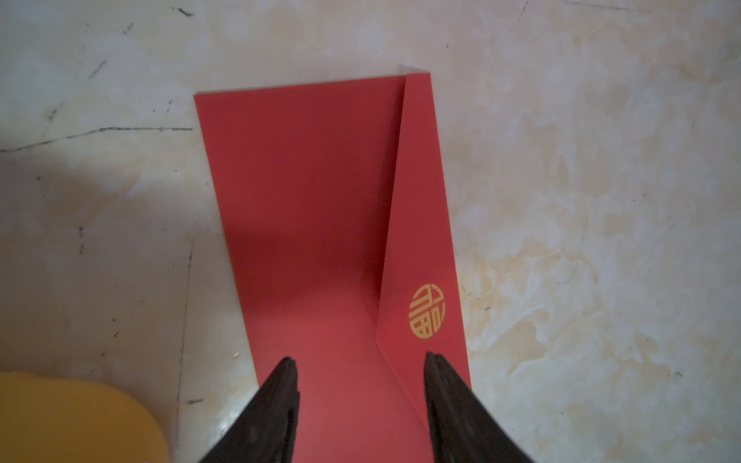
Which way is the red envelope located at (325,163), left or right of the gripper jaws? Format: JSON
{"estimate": "left"}

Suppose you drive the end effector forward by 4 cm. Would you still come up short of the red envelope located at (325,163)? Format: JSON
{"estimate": true}

